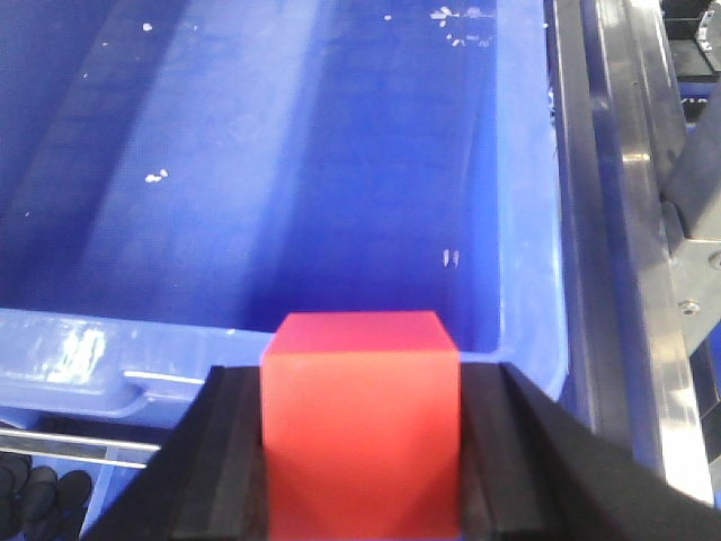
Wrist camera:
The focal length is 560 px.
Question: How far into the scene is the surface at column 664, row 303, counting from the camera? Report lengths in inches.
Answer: 12.2 in

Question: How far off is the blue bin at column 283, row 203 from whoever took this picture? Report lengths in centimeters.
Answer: 38.6 cm

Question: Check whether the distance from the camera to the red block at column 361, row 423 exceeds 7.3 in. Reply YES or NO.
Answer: NO

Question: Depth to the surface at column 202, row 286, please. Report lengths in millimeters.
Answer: 358 mm

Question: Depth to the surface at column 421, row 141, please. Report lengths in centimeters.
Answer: 40.7 cm

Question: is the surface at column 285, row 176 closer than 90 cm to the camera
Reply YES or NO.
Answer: YES

